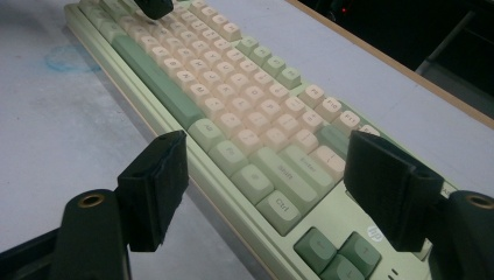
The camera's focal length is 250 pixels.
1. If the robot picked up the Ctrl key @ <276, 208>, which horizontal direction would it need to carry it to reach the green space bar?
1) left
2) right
1
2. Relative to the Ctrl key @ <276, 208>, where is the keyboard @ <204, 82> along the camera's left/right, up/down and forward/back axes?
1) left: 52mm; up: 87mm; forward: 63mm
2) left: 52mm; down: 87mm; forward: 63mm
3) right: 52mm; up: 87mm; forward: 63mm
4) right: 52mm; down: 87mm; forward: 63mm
1
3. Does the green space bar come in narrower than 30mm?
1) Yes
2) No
1
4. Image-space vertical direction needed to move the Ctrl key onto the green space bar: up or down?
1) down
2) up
2
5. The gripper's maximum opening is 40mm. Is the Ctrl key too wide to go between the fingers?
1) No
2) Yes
1
